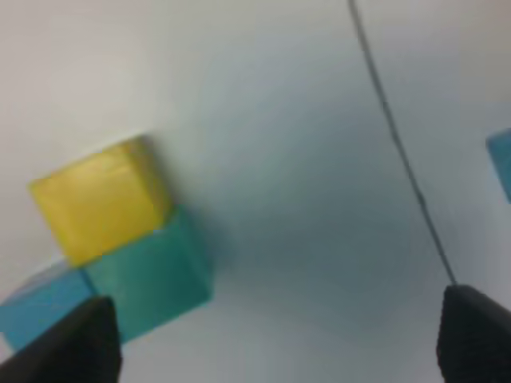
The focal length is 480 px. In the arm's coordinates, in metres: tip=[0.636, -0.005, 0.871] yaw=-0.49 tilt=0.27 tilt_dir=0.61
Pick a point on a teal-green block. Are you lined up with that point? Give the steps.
Teal-green block: pixel (156, 277)
Going straight down, the gripper lands at: (231, 220)
Gap right in the image ~ -0.034 m
Gap up in the image ~ -0.016 m
Image right, in the arm's axes = (cos(yaw), sin(yaw)) = (cos(-0.49), sin(-0.49)) = (0.882, -0.471)
Image up, in the arm's axes = (-sin(yaw), cos(yaw)) = (0.471, 0.882)
Move = gap right * image right + gap up * image up = -0.034 * (0.882, -0.471) + (-0.016) * (0.471, 0.882) = (-0.038, 0.002) m
Goal = tip + move = (0.636, -0.005) + (-0.038, 0.002) = (0.598, -0.003) m
Distance to move = sqrt((-0.038)**2 + 0.002**2) = 0.038 m
Lined up (within 0.02 m)? 0.038 >= 0.02, so no
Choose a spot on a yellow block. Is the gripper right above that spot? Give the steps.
Yellow block: pixel (108, 199)
Going straight down, the gripper lands at: (231, 220)
Gap right in the image ~ -0.052 m
Gap up in the image ~ 0.017 m
Image right, in the arm's axes = (cos(yaw), sin(yaw)) = (cos(-0.49), sin(-0.49)) = (0.882, -0.471)
Image up, in the arm's axes = (-sin(yaw), cos(yaw)) = (0.471, 0.882)
Move = gap right * image right + gap up * image up = -0.052 * (0.882, -0.471) + 0.017 * (0.471, 0.882) = (-0.038, 0.039) m
Goal = tip + move = (0.636, -0.005) + (-0.038, 0.039) = (0.598, 0.034) m
Distance to move = sqrt((-0.038)**2 + 0.039**2) = 0.054 m
Lined up (within 0.02 m)? 0.054 >= 0.02, so no
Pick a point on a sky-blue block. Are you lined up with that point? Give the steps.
Sky-blue block: pixel (50, 294)
Going straight down, the gripper lands at: (231, 220)
Gap right in the image ~ -0.076 m
Gap up in the image ~ -0.020 m
Image right, in the arm's axes = (cos(yaw), sin(yaw)) = (cos(-0.49), sin(-0.49)) = (0.882, -0.471)
Image up, in the arm's axes = (-sin(yaw), cos(yaw)) = (0.471, 0.882)
Move = gap right * image right + gap up * image up = -0.076 * (0.882, -0.471) + (-0.020) * (0.471, 0.882) = (-0.076, 0.018) m
Goal = tip + move = (0.636, -0.005) + (-0.076, 0.018) = (0.560, 0.013) m
Distance to move = sqrt((-0.076)**2 + 0.018**2) = 0.078 m
Lined up (within 0.02 m)? 0.078 >= 0.02, so no
